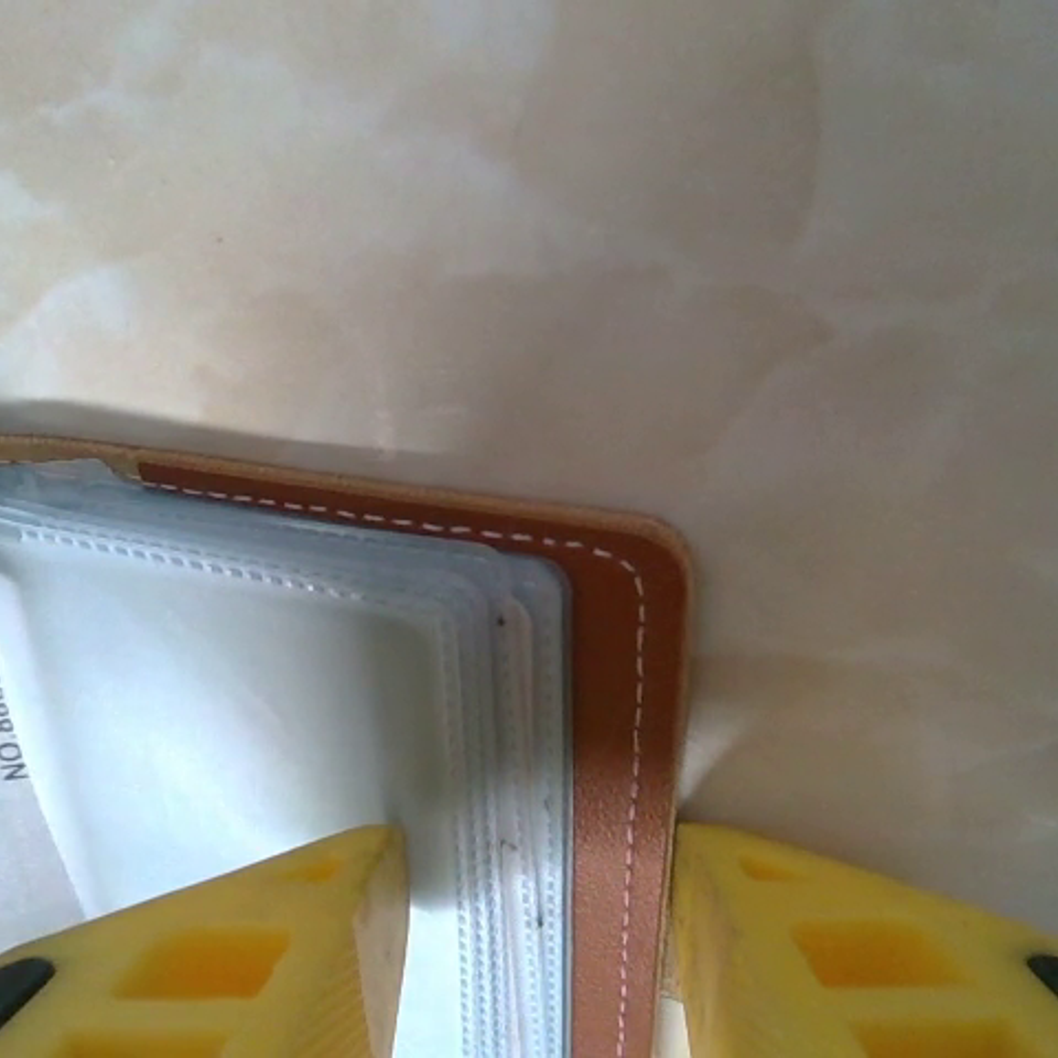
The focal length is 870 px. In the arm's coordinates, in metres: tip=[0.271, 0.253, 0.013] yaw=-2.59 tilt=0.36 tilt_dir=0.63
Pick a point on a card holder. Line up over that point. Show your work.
Card holder: at (622, 563)
Going straight down, the gripper lands at: (544, 866)
Gap right in the image ≈ 0.006 m
Gap up in the image ≈ 0.037 m
Image right, in the arm's axes = (cos(yaw), sin(yaw)) = (cos(-2.59), sin(-2.59)) = (-0.852, -0.524)
Image up, in the arm's axes = (-sin(yaw), cos(yaw)) = (0.524, -0.852)
Move = gap right * image right + gap up * image up = 0.006 * (-0.852, -0.524) + 0.037 * (0.524, -0.852) = (0.014, -0.035) m
Target = tip + move = (0.271, 0.253) + (0.014, -0.035) = (0.285, 0.218) m
Length of the move = sqrt(0.014^2 + (-0.035)^2) = 0.038 m
Lined up to begin with (within 0.02 m)? 0.038 >= 0.02, so no
